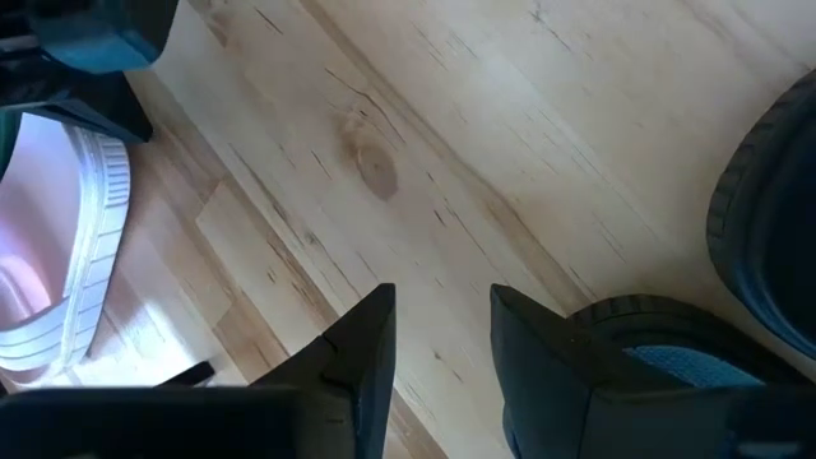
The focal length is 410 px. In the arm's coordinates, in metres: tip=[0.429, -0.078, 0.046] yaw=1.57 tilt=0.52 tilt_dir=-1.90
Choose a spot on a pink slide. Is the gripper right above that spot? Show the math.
Pink slide: at (66, 179)
Where the gripper would land: (508, 258)
Error right in the image ~ -0.265 m
Error up in the image ~ 0.026 m
Image right, in the arm's axes = (cos(yaw), sin(yaw)) = (cos(1.57), sin(1.57)) = (0.001, 1.000)
Image up, in the arm's axes = (-sin(yaw), cos(yaw)) = (-1.000, 0.001)
Move = error right * image right + error up * image up = -0.265 * (0.001, 1.000) + 0.026 * (-1.000, 0.001) = (-0.026, -0.265) m
Goal = tip + move = (0.429, -0.078) + (-0.026, -0.265) = (0.403, -0.343) m
Distance to move = sqrt((-0.026)**2 + (-0.265)**2) = 0.266 m
Lined up (within 0.02 m)? 0.266 >= 0.02, so no
